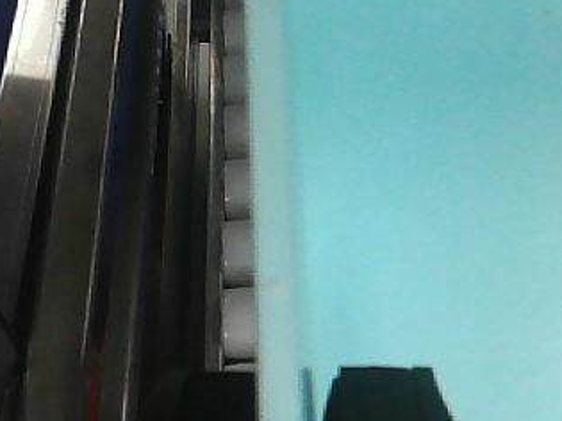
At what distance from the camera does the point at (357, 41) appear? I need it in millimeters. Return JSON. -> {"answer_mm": 220}
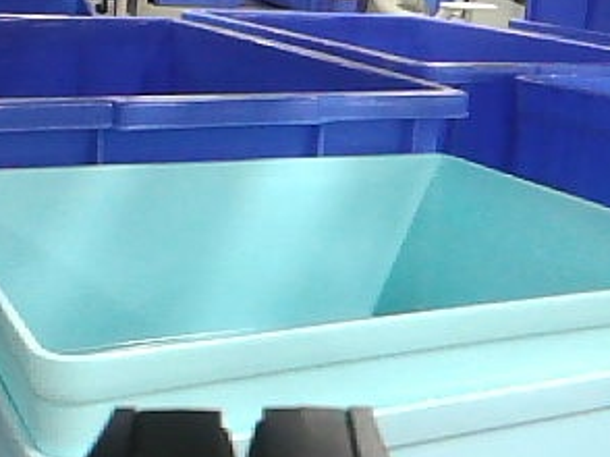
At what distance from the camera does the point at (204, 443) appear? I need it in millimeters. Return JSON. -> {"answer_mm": 109}
